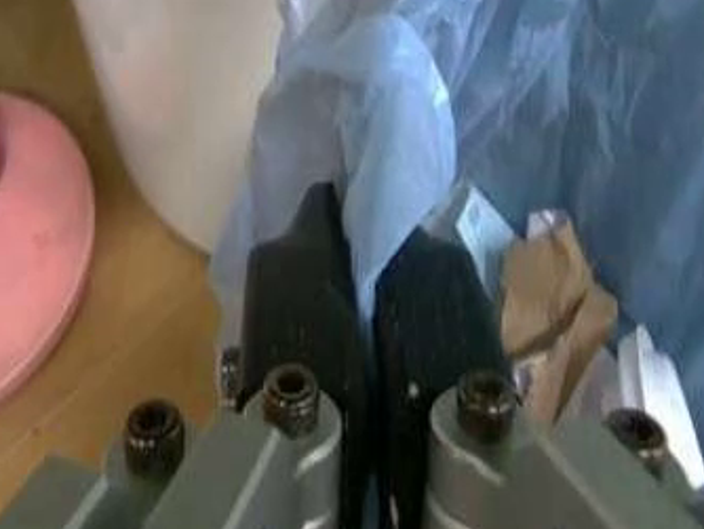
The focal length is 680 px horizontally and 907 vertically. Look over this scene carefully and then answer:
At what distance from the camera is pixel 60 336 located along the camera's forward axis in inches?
19.29

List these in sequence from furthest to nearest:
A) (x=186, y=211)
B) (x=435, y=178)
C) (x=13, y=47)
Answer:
(x=13, y=47), (x=186, y=211), (x=435, y=178)

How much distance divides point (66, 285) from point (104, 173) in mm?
89

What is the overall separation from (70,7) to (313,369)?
24.90 inches

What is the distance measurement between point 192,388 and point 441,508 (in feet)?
1.368

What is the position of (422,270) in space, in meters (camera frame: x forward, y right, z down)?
(0.112, 0.011, 0.001)

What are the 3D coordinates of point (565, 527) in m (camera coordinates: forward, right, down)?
(0.077, 0.023, 0.021)

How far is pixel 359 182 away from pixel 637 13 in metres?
0.127

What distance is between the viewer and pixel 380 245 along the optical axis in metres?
0.109

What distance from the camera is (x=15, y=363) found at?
18.82 inches

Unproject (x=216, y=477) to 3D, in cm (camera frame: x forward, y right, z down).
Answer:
(7.7, -1.5, 1.8)

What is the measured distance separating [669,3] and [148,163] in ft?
1.227

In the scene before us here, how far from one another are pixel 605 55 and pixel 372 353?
0.143 meters

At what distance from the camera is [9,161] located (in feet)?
1.765

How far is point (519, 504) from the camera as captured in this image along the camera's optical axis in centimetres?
8.4

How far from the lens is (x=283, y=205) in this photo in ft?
0.472

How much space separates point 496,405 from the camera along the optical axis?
0.090m

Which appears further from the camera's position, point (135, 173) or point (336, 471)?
point (135, 173)

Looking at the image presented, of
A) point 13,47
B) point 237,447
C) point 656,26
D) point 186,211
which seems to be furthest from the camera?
point 13,47

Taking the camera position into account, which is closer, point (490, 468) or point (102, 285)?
point (490, 468)

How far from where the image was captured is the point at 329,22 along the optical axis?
14.5 centimetres

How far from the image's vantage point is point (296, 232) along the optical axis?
4.63 inches

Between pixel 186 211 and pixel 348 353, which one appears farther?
pixel 186 211
